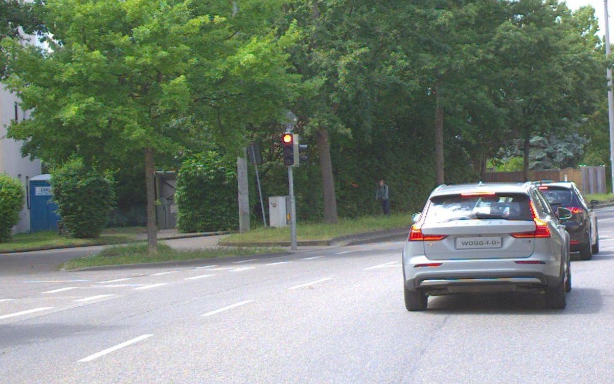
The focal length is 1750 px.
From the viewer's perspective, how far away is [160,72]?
47.2m

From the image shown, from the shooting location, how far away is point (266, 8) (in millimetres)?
45156

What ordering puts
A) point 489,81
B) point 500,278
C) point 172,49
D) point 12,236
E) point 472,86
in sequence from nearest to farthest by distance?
point 500,278
point 172,49
point 12,236
point 472,86
point 489,81

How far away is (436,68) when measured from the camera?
64.6 meters

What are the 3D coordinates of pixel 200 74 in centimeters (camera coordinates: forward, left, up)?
(4759, 288, 314)

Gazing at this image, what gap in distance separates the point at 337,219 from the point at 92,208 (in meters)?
8.35

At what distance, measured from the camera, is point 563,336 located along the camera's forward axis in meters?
16.9

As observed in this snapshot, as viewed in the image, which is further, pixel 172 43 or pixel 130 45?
pixel 130 45

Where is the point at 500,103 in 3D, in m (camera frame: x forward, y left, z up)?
(69.11, -7.65, 3.48)

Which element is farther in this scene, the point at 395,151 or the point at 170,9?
the point at 395,151

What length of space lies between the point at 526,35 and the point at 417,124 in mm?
10970

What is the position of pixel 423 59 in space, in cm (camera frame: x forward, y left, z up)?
(6448, -430, 484)

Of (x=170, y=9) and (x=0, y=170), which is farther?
(x=0, y=170)

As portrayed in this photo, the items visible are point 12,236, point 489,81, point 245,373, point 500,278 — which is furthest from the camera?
point 489,81

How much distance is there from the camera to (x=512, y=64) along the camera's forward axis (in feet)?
225

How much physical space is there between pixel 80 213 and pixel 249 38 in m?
17.6

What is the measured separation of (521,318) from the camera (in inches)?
743

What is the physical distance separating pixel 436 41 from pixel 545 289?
34844 millimetres

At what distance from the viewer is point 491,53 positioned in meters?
65.0

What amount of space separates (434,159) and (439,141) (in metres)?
0.80

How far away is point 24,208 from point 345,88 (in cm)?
1231

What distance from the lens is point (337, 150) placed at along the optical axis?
2258 inches

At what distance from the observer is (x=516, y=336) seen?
1683cm
